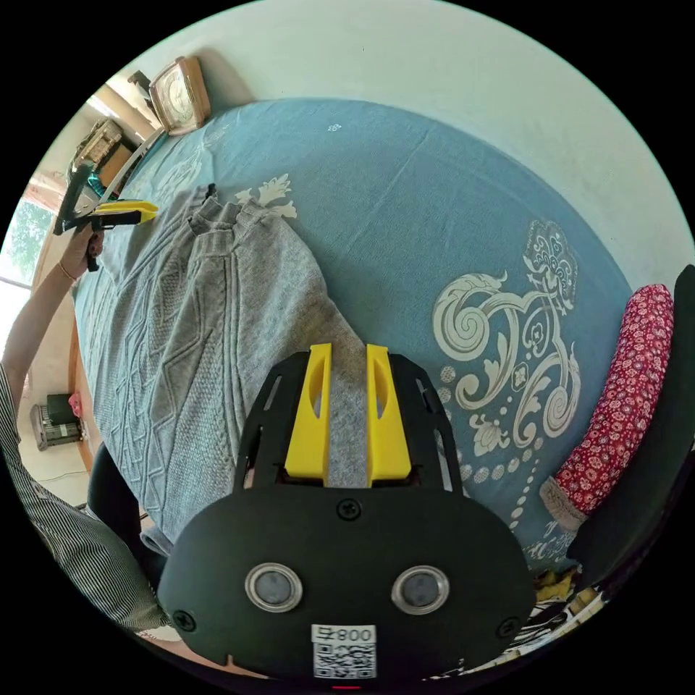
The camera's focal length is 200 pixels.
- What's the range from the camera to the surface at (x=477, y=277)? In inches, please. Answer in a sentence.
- I'd say 6.7 inches.
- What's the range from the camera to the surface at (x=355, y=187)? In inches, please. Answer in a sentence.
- I'd say 7.4 inches.
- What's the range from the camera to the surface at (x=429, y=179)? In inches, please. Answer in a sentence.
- I'd say 7.0 inches.
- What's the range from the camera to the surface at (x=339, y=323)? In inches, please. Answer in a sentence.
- I'd say 6.8 inches.
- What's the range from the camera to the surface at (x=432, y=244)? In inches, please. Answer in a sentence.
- I'd say 6.9 inches.
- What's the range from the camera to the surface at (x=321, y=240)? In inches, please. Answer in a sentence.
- I'd say 7.5 inches.
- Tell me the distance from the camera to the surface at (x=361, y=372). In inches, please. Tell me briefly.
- Close to 6.8 inches.
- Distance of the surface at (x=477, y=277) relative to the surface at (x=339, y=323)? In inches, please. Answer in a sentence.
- I'd say 5.7 inches.
